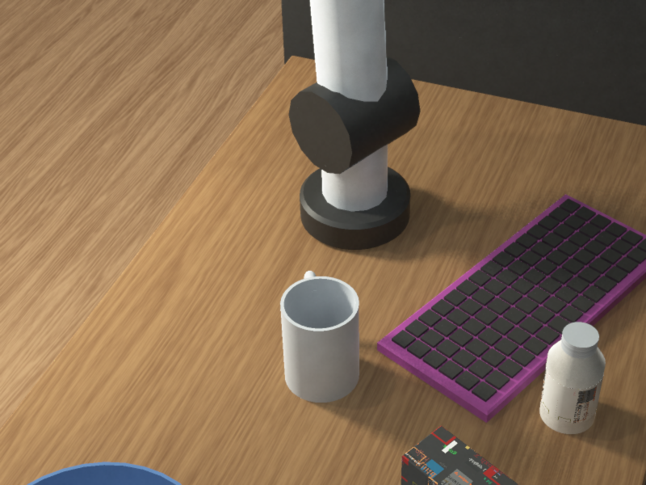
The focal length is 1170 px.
real distance point x=363, y=180 to the keyboard @ x=519, y=305: 7.9 inches.
camera depth of the mug @ x=321, y=351: 40.0 inches.
range the bottle @ x=572, y=380 to the mug @ x=321, y=351: 8.4 inches.
camera depth of the keyboard @ x=519, y=305: 44.2 inches.
distance camera to the bottle @ x=572, y=380: 38.6 inches.
point x=416, y=134 camera range: 53.8 inches.
